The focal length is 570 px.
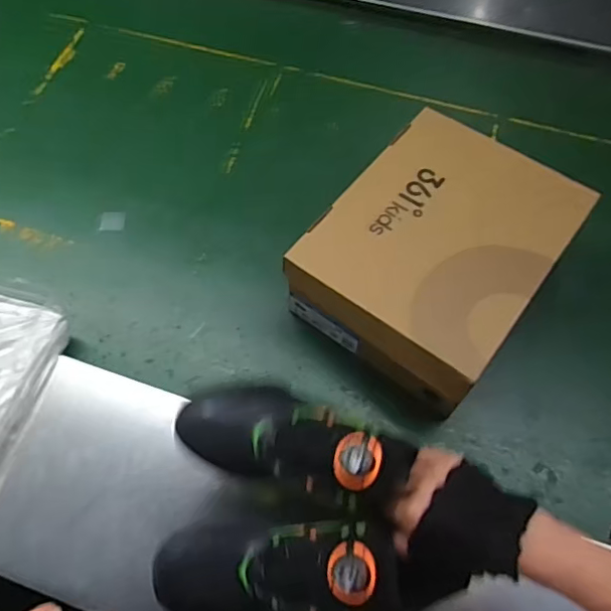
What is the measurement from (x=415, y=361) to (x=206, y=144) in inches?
20.24

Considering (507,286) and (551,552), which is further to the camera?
(507,286)

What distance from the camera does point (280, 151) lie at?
89.8cm

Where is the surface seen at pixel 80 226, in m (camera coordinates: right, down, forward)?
(-0.331, -0.115, 0.823)

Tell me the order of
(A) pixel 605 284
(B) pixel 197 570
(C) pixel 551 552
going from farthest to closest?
(A) pixel 605 284, (B) pixel 197 570, (C) pixel 551 552

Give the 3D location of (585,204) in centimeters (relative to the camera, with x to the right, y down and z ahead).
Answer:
(32.4, -11.7, 66.7)

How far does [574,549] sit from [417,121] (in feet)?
1.76

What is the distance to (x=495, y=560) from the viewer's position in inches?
17.04

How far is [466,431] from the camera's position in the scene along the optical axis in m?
0.68

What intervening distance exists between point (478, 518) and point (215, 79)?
2.665 feet

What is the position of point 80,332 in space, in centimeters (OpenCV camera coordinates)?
(-29.8, 3.6, 74.1)

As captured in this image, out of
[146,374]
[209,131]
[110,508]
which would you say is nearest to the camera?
[110,508]

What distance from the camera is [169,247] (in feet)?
2.63

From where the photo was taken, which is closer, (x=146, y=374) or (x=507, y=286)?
(x=507, y=286)

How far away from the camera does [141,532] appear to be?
609 millimetres

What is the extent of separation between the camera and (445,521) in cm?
46.8

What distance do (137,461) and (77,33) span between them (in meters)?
0.80

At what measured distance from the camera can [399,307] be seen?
0.64m

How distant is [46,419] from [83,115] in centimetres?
52.8

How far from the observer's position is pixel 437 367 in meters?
0.61

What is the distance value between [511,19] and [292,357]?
3.023ft

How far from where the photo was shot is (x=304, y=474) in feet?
1.61

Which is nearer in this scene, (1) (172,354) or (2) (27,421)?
(2) (27,421)
